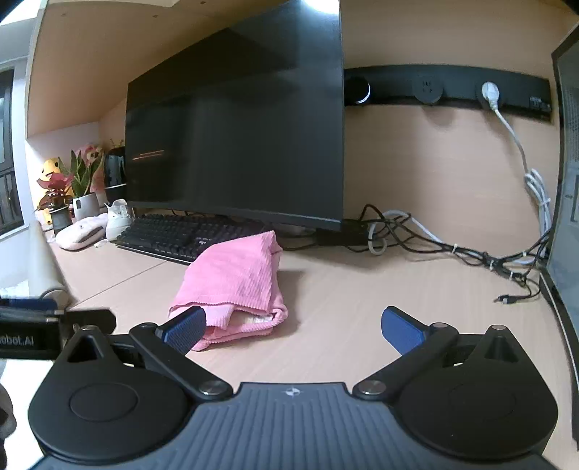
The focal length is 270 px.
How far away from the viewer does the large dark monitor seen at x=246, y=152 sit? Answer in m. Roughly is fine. It's about 0.45 m away.
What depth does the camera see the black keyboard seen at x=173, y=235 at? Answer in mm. Depth: 575 mm.
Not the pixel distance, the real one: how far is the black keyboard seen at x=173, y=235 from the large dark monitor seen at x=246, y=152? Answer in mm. Roughly 266 mm in a straight line.
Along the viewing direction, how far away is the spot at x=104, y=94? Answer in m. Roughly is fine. About 0.84 m from the camera.
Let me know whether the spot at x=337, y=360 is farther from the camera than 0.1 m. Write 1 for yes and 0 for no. 1
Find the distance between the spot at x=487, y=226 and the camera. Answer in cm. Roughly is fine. Close to 43 cm.
